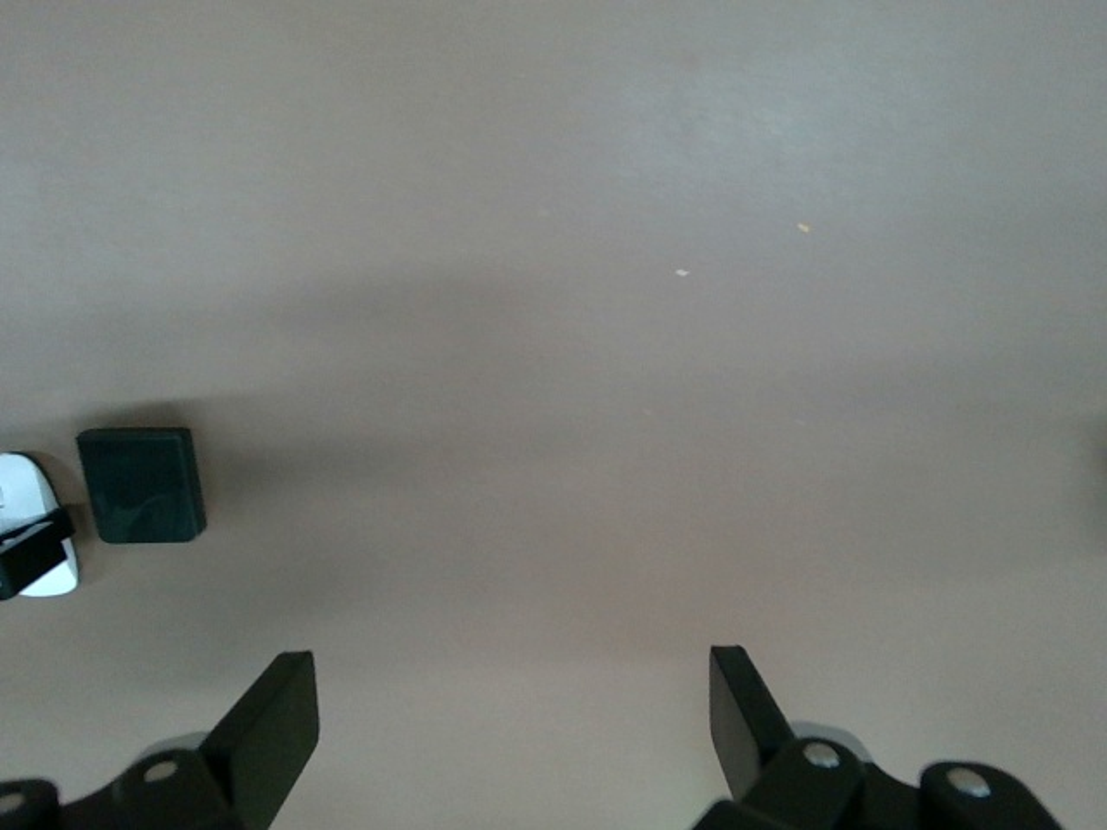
Prompt: Compared with the spot now at the image centre, does the mouse slip out of the picture earlier or later when the camera turns right?
Response: earlier

Prompt: To drag the mouse toward the centre of the photo, which way should it be pulled, right or left?
Response: right

